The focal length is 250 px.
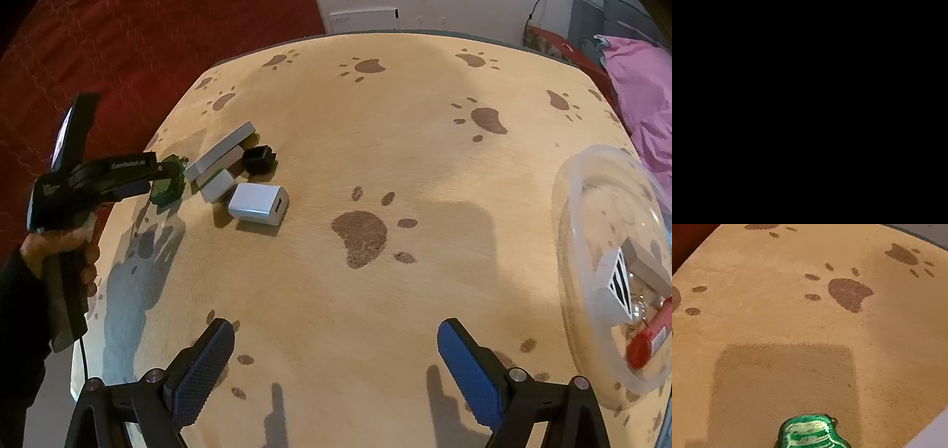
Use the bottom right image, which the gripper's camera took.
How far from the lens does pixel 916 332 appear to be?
19.9 cm

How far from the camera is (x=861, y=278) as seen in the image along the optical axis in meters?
0.23

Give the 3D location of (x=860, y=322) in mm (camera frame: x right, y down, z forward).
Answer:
(39, -11, 194)

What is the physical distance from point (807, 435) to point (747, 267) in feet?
0.54

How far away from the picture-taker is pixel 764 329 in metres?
0.18

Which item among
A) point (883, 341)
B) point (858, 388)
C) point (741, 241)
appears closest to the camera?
point (858, 388)

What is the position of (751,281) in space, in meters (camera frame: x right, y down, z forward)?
(-0.049, -0.048, 0.208)

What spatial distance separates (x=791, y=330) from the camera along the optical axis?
18.0cm

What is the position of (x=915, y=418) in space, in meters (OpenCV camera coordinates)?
(0.071, 0.052, 0.150)

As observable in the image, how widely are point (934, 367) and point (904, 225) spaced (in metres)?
1.48

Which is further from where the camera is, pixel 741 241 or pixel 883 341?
pixel 741 241

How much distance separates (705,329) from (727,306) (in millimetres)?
26

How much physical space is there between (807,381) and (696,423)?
0.240 feet

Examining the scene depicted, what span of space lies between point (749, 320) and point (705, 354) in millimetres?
40

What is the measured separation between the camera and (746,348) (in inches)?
6.53

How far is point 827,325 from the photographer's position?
0.614ft

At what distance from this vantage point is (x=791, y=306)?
0.20 meters

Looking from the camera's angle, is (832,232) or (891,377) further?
(832,232)

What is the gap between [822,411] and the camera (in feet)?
0.48

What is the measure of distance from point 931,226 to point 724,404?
1.60 m

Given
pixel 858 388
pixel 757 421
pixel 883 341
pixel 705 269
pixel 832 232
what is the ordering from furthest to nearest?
pixel 832 232, pixel 705 269, pixel 883 341, pixel 858 388, pixel 757 421

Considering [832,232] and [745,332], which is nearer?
[745,332]

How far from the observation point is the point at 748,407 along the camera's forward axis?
14.0cm
